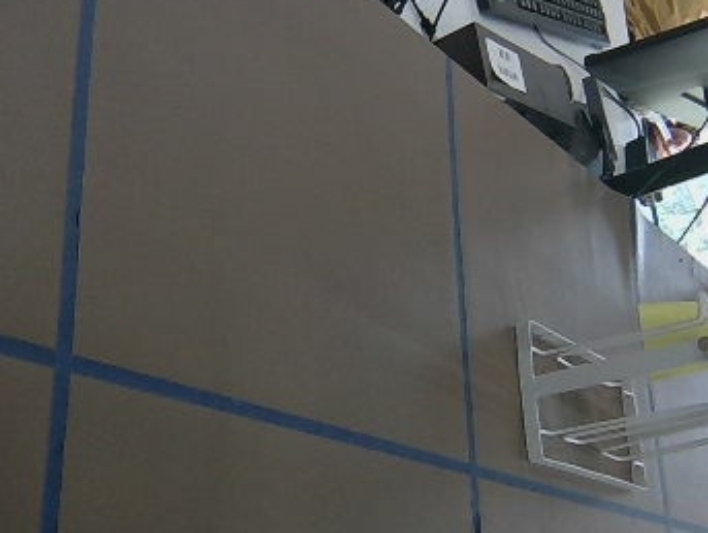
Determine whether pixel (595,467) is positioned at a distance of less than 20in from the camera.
no
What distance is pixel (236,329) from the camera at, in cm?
Its depth is about 59.3cm.
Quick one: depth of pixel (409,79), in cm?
Roughly 86.2cm from the viewpoint.
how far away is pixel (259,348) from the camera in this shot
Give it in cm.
Looks like 60.5cm.
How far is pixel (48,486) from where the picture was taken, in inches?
Around 17.9in.
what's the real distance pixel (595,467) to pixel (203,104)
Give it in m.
My estimate is 0.559m.
